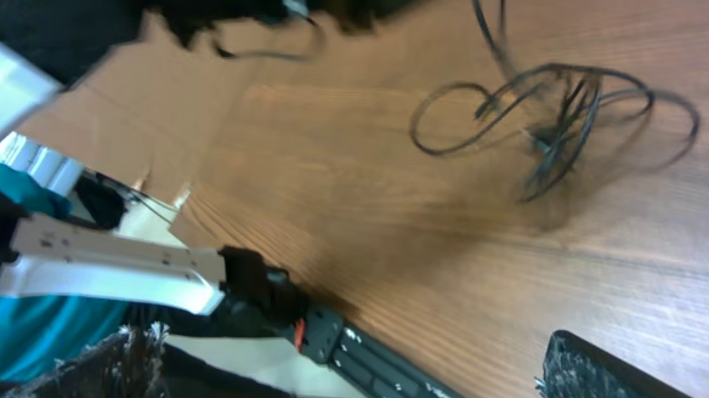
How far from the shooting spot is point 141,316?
1.10 metres

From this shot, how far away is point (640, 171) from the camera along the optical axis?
1.310 feet

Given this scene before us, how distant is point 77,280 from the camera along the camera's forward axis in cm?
36.3

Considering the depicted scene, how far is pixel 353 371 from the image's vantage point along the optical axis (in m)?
0.48

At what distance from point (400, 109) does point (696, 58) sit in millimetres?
373

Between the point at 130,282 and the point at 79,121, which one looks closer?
the point at 130,282

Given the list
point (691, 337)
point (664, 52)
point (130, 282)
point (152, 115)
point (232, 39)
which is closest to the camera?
point (691, 337)

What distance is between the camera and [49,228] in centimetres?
35.9

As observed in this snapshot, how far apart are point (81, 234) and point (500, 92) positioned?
1.733 feet

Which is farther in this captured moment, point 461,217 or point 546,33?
point 546,33

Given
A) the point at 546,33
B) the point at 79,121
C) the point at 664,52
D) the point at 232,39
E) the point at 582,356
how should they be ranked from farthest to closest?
1. the point at 232,39
2. the point at 79,121
3. the point at 546,33
4. the point at 664,52
5. the point at 582,356

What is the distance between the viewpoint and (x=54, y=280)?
350mm

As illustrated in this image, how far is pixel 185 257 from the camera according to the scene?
1.428ft

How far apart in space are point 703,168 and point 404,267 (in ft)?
1.07

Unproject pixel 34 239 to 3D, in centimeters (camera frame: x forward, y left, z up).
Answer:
(34.3, 28.1, -3.6)

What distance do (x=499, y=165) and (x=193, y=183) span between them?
0.78m

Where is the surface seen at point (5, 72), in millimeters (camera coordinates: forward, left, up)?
(217, 193, 70)

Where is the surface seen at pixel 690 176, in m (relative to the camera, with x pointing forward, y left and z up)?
(0.372, -0.320, 0.021)

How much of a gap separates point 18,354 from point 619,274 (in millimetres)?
1130

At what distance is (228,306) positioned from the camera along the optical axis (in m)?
0.46

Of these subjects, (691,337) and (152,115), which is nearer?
(691,337)

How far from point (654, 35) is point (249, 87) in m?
0.86

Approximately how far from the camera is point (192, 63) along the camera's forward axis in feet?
3.12
